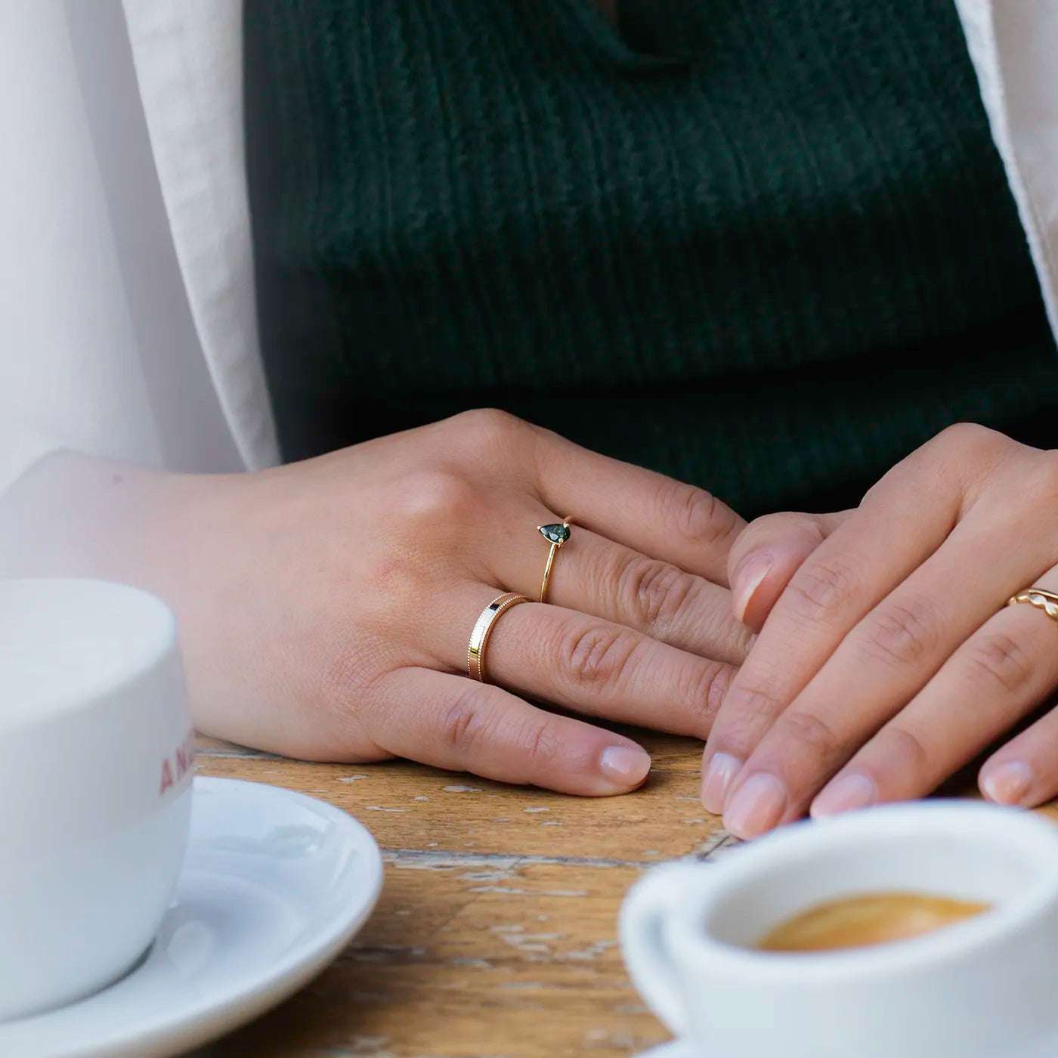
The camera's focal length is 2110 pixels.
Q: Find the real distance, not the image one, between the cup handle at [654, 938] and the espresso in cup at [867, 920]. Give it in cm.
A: 3.3 cm
